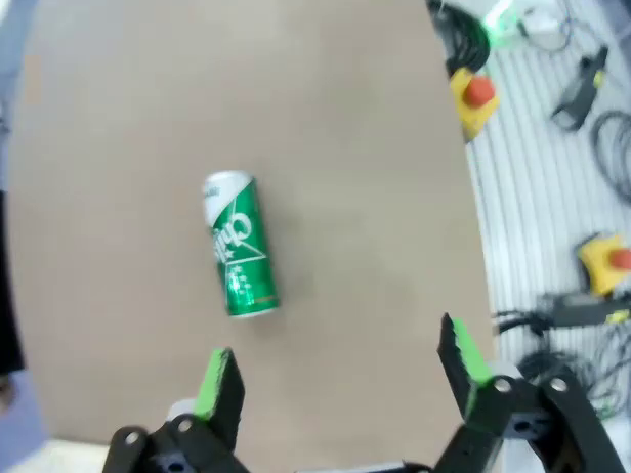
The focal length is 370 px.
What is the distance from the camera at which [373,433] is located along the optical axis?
0.357 meters

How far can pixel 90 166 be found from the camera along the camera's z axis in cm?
38.5

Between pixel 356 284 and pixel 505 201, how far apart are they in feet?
0.970

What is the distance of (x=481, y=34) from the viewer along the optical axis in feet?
1.637

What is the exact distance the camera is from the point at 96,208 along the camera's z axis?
38.2 cm

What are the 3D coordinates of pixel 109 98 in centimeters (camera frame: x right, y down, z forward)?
(-25.7, -17.2, 39.0)

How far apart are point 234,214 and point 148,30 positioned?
298mm

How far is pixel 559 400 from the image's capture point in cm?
7.6

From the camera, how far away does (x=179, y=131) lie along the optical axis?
384mm

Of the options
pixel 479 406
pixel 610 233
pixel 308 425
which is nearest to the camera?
pixel 479 406

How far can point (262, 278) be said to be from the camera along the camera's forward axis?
0.327m

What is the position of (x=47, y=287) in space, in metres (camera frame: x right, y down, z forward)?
(-0.338, 0.063, 0.379)

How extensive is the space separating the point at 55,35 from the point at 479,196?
27.11 inches

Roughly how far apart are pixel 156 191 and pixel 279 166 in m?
0.139

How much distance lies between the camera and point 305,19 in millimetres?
393

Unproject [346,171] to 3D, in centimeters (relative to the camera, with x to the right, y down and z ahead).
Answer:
(3.2, -6.7, 37.7)

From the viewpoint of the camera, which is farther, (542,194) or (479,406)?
(542,194)

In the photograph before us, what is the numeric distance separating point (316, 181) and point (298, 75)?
12.6 cm

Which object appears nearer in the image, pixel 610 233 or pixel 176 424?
pixel 176 424

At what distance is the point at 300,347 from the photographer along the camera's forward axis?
36.6 centimetres

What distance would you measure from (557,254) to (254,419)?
1.617ft

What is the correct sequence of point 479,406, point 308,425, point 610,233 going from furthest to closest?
point 610,233, point 308,425, point 479,406

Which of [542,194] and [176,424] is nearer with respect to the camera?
[176,424]
